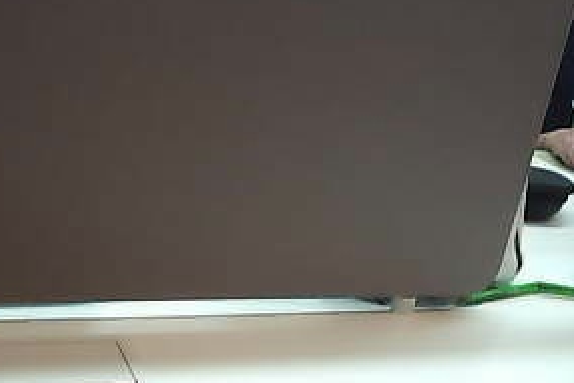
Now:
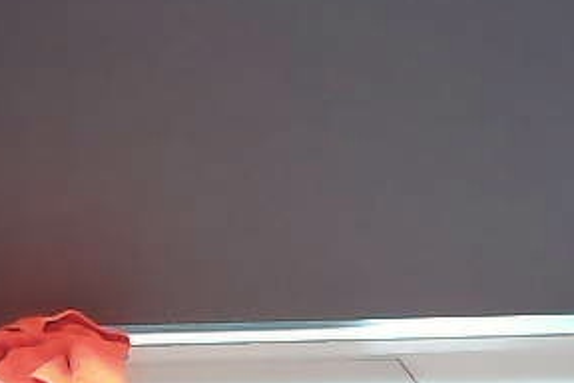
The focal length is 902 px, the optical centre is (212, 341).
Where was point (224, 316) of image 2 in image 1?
out of view
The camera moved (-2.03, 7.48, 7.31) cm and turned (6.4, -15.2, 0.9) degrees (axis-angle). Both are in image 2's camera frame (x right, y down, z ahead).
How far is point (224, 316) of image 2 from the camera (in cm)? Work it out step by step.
Same point in image 1: out of view, so can't triangulate
Depth ≈ 74.0 cm
